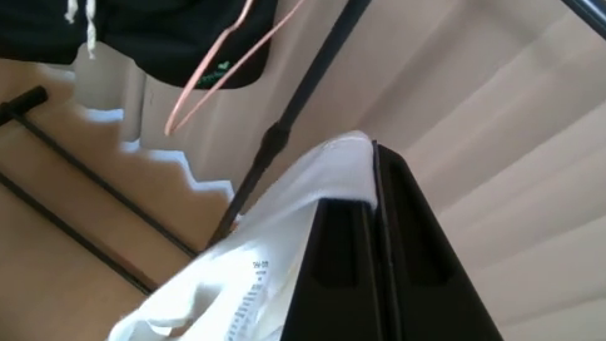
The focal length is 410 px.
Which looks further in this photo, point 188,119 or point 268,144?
point 188,119

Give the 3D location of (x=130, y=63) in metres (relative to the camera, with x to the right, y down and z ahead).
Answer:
(-0.442, -0.276, 1.087)

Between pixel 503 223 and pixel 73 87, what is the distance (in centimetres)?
141.5

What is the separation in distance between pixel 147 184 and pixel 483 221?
1046 mm

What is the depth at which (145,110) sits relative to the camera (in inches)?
48.86

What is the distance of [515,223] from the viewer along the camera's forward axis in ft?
2.835

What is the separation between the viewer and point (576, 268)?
0.847 meters

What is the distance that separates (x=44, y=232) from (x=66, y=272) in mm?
135

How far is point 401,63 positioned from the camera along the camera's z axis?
78.7 cm

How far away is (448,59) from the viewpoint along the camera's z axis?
2.365 ft

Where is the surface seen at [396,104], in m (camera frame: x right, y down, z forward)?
(0.197, -0.138, 0.847)

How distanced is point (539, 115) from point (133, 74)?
3.198 feet

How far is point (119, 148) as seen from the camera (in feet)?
4.619

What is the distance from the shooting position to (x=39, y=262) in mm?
1170

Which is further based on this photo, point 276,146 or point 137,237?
point 137,237

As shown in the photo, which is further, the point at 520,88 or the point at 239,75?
the point at 239,75

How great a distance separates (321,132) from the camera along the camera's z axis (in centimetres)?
102.7

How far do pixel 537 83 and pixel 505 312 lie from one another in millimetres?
711

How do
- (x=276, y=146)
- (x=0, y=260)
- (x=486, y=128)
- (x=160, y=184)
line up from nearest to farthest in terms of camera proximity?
(x=276, y=146) → (x=486, y=128) → (x=0, y=260) → (x=160, y=184)

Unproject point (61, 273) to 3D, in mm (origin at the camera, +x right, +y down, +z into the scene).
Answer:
(-668, 288, 1175)

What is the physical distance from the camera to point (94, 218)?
127.6 cm

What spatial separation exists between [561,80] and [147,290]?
1.159 m

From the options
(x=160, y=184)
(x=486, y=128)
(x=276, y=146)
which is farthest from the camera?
(x=160, y=184)
